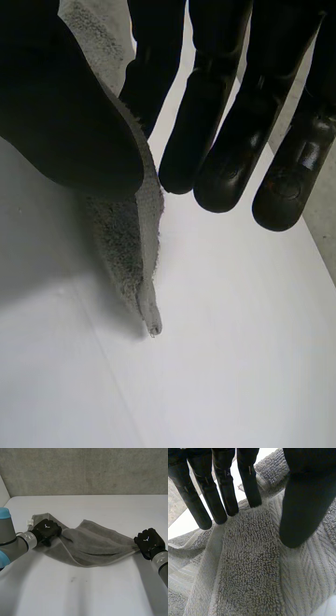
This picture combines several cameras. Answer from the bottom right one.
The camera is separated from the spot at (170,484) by 49.7 centimetres.
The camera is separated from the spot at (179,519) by 49.3 centimetres.
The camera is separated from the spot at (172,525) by 49.0 centimetres.
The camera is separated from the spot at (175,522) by 49.4 centimetres.
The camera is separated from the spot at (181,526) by 44.5 centimetres.
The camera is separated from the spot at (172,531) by 45.5 centimetres.
